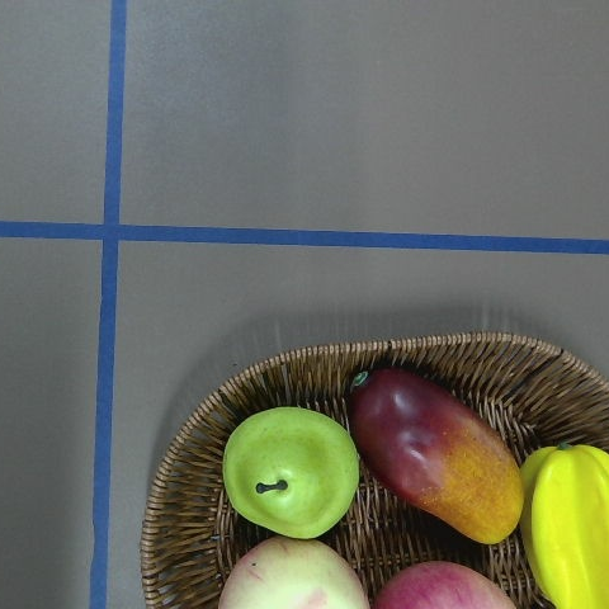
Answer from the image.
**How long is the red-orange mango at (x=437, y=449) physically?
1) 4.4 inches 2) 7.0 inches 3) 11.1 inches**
1

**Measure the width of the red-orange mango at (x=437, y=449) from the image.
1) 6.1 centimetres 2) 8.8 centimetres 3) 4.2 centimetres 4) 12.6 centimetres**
1

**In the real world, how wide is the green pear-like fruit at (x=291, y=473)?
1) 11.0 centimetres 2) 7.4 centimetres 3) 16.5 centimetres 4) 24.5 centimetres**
2

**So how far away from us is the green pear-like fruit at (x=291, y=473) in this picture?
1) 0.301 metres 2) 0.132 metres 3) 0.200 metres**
1

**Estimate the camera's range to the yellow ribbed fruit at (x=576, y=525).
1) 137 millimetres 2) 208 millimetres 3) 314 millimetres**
3

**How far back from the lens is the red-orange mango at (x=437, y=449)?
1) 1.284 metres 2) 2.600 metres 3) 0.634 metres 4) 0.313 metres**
4

